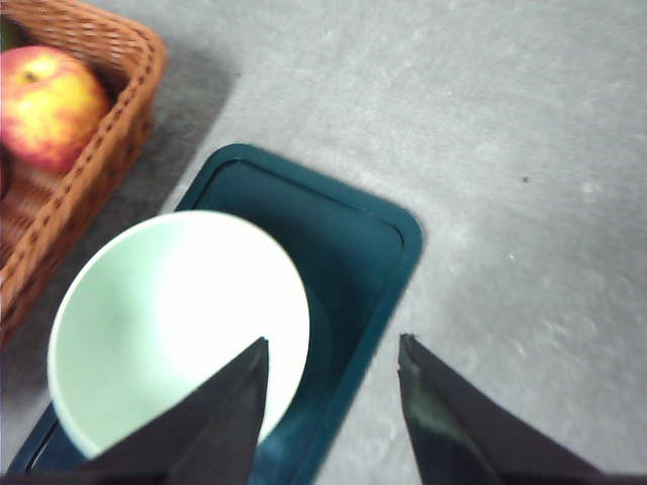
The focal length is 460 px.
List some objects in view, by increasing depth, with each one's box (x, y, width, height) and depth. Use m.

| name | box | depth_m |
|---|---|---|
| brown wicker basket | [0, 0, 166, 347] | 0.254 |
| light green bowl | [48, 211, 261, 246] | 0.282 |
| dark teal tray | [10, 144, 412, 340] | 0.294 |

